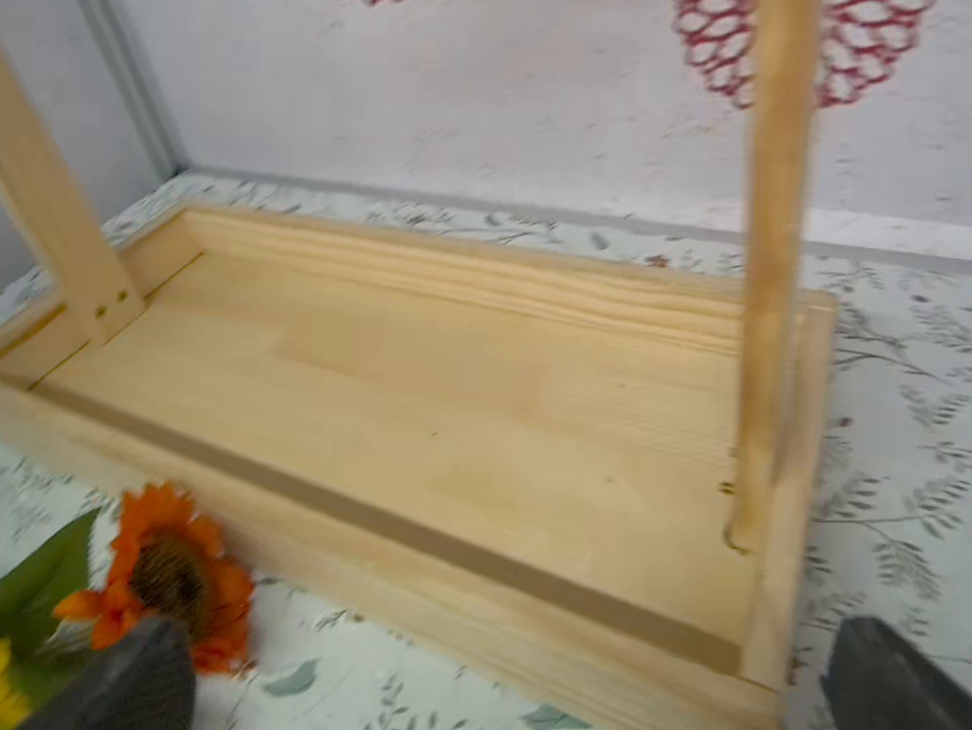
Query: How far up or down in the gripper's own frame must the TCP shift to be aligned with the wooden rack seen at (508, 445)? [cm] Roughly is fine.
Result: down by 18
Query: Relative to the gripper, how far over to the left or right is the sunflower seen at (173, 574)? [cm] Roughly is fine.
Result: left by 16
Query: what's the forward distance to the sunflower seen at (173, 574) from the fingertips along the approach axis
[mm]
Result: 161
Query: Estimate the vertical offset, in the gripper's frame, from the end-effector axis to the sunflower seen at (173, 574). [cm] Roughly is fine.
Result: down by 17
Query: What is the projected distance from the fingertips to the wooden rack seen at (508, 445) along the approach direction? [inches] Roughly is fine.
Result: 10
